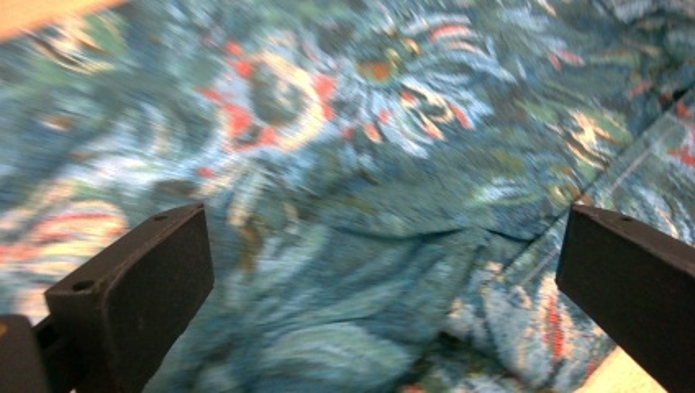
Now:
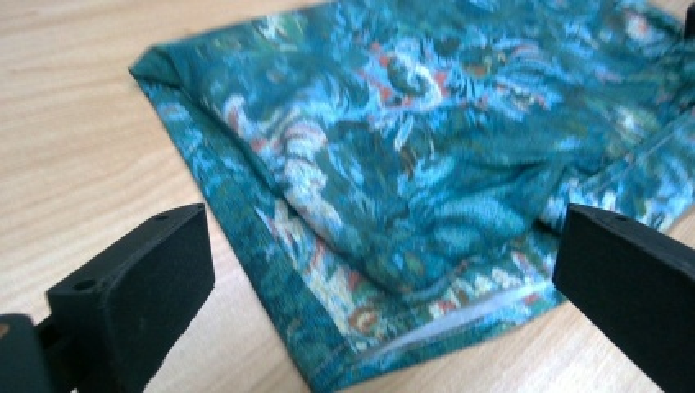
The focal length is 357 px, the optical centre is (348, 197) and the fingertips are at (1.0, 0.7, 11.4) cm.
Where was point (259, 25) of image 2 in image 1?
[49, 35]
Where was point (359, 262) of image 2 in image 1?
out of view
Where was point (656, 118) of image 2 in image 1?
[628, 123]
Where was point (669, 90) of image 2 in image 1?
[648, 73]
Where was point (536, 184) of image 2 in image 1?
[430, 287]
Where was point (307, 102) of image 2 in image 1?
[92, 164]
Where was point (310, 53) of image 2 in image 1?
[135, 69]
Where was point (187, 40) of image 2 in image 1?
out of view
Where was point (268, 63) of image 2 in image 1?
[42, 101]
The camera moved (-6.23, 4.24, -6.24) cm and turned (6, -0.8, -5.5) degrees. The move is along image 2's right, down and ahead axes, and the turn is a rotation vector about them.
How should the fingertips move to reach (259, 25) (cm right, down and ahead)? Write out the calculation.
In image 1: (49, 35)
Lens distortion: small
With the camera's turn undone = (49, 35) rotated by (-6, 0.8, 5.5) degrees = (84, 54)
Parallax in x = 84 - 259 = -175 px
Pixels from centre = 84 - 348 = -264 px
Depth = (focal length · move right - pixels from centre · move ahead) / parallax = (357 · (-6.23) - (-264) · (-6.24)) / (-175) = (-2224.11 - 1647.36) / (-175) = -3871.47 / (-175) = 22.1 cm
Right of the camera = (x - centre x) · depth / focal length = (259 - 348) · 22.1 / 357 = -5.5 cm
Down from the camera = (y - centre y) · depth / focal length = (25 - 197) · 22.1 / 357 = -10.6 cm
From the fingertips = (right, down, depth) - fingertips = (-5.5, -10.6, 22.1) - (1.0, 0.7, 11.4) = (-6.5, -11.3, 10.7) cm
Between the fingers? no
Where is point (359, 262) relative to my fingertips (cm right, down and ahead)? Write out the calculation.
In image 1: out of view, so can't triangulate
Depth by eye ≈ 13.9 cm
Right of the camera = (x - centre x) · depth / focal length = (359 - 348) · 13.9 / 357 = 0.4 cm
Down from the camera = (y - centre y) · depth / focal length = (262 - 197) · 13.9 / 357 = 2.5 cm
From the fingertips = (right, down, depth) - fingertips = (0.4, 2.5, 13.9) - (1.0, 0.7, 11.4) = (-0.6, 1.8, 2.5) cm
Between the fingers? no
